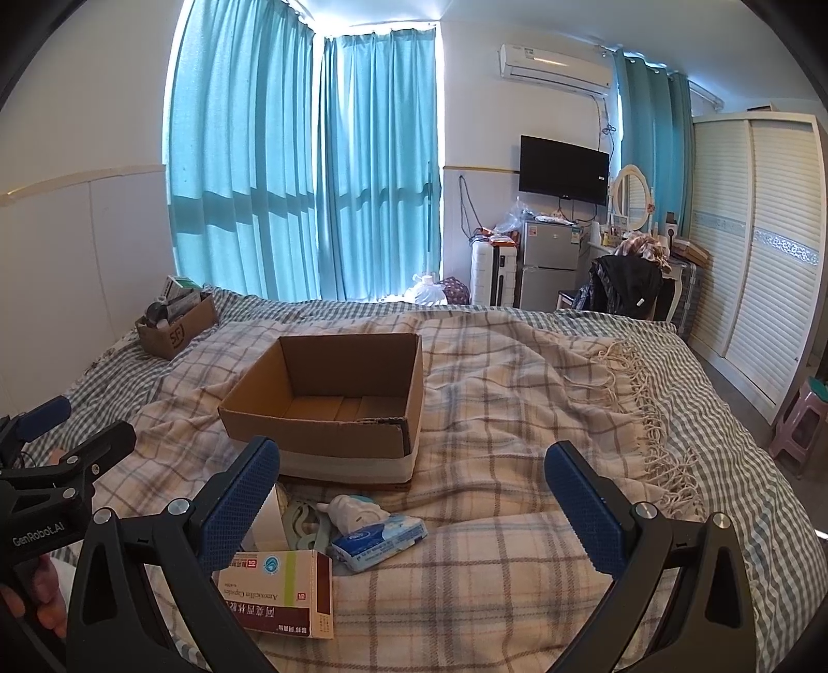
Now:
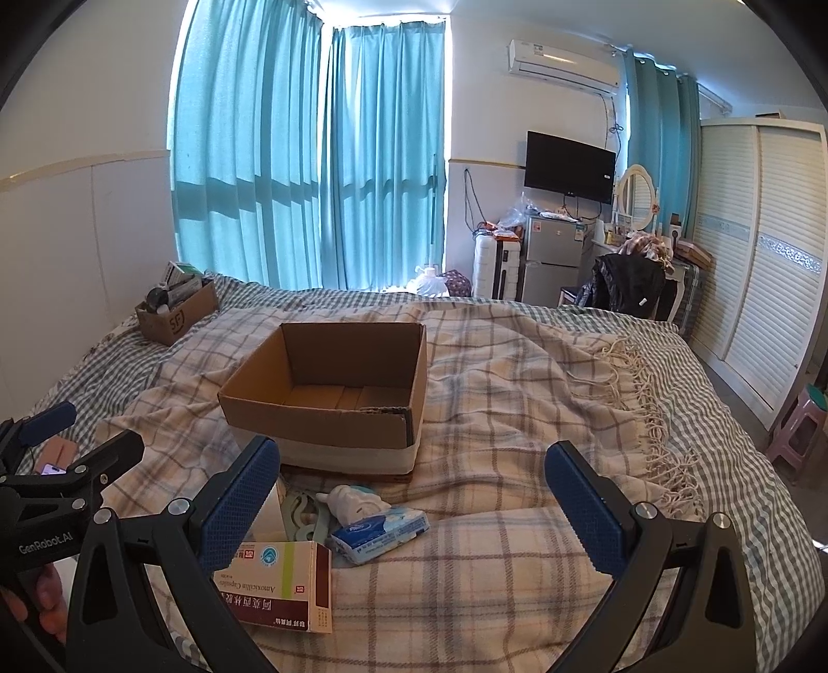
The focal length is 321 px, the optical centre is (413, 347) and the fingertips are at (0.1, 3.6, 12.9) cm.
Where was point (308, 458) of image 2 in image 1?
[308, 469]
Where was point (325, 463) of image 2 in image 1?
[325, 473]
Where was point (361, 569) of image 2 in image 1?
[361, 576]
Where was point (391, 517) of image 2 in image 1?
[389, 525]
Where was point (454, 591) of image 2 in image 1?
[452, 596]
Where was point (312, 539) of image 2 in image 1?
[313, 548]
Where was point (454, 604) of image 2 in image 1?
[453, 609]
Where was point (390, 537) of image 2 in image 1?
[389, 544]
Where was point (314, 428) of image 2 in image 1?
[313, 439]
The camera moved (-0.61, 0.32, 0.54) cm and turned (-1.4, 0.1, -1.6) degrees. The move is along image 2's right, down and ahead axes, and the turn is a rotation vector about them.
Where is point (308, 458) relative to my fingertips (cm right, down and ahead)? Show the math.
In image 1: (308, 469)
Lens distortion: small
Without the rotation = (308, 469) rotated by (1.4, -0.1, 1.6) degrees = (305, 457)
Shift in x = 305 − 308 = -3 px, too small to triangulate
Depth ≈ 32.2 cm
Right of the camera ≈ -11.5 cm
Down from the camera ≈ 12.1 cm
Offset = (right, down, depth) − fingertips = (-11.5, 12.1, 32.2) − (0.1, 3.6, 12.9) = (-11.6, 8.5, 19.3) cm
If I closed now, would that point be between the fingertips? no
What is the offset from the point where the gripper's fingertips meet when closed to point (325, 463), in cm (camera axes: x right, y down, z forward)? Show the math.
In image 1: (325, 473)
Lens distortion: small
Without the rotation = (325, 473) rotated by (1.4, -0.1, 1.6) degrees = (322, 462)
Shift in x = 322 − 325 = -3 px, too small to triangulate
Depth ≈ 32.3 cm
Right of the camera ≈ -9.6 cm
Down from the camera ≈ 12.6 cm
Offset = (right, down, depth) − fingertips = (-9.6, 12.6, 32.3) − (0.1, 3.6, 12.9) = (-9.7, 9.0, 19.4) cm
If I closed now, would that point be between the fingertips? no
